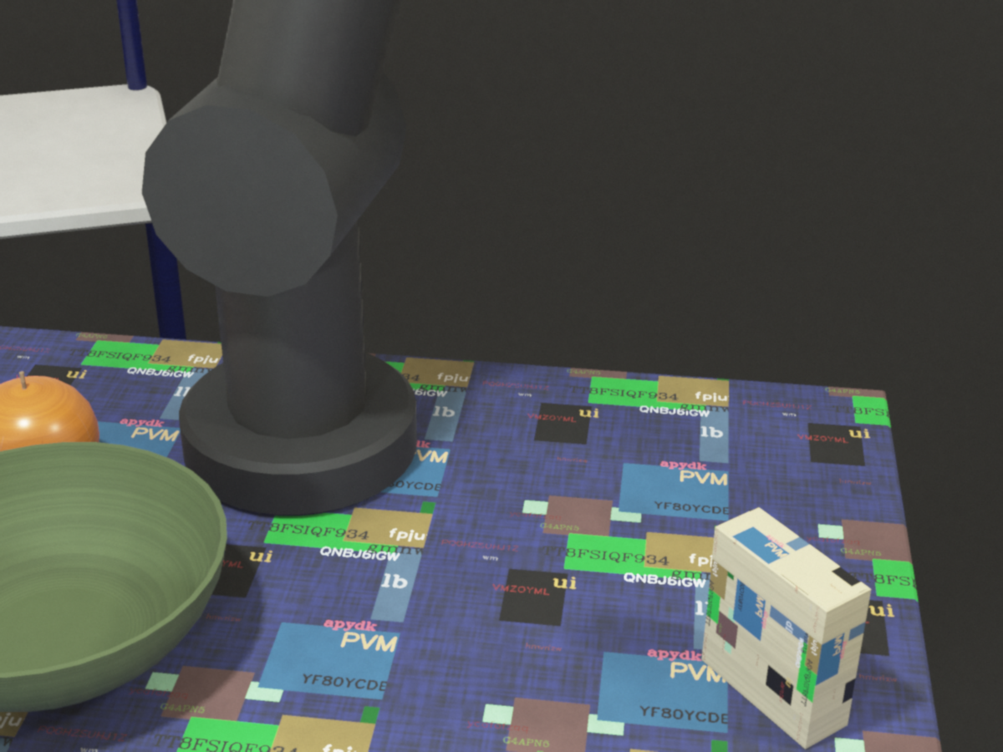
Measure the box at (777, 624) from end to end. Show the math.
Actual span ≈ 8.0 cm
Endpoints: (710, 576), (854, 681)
Span in pixels = √((854 − 710)² + (681 − 576)²) = 178 px
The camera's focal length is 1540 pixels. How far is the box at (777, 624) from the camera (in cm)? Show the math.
Depth = focal length × actual span ÷ span in pixels = 1540 × 8.0 ÷ 178 = 69.2 cm
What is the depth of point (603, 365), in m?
2.480
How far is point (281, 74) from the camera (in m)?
0.731
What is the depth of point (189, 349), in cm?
99.3
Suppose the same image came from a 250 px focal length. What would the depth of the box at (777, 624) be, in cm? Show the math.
Depth = focal length × actual span ÷ span in pixels = 250 × 8.0 ÷ 178 = 11.2 cm
